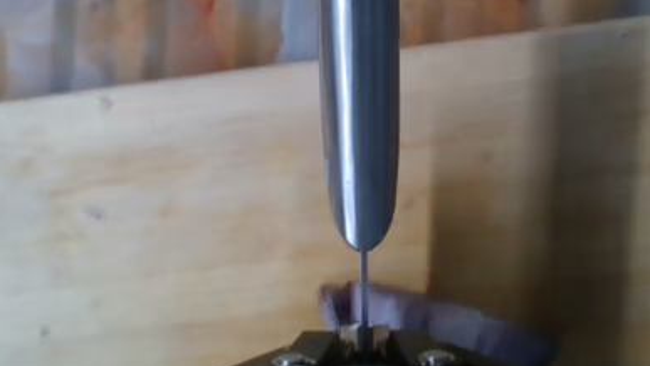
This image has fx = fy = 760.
the surface at column 430, row 155 to the surface at column 543, row 98 dist (centimeters): 5.0
camera depth of the surface at column 430, row 155 (centimeters): 30.0
measured distance the surface at column 518, row 298 to the surface at column 266, row 138 (centimeters): 11.9
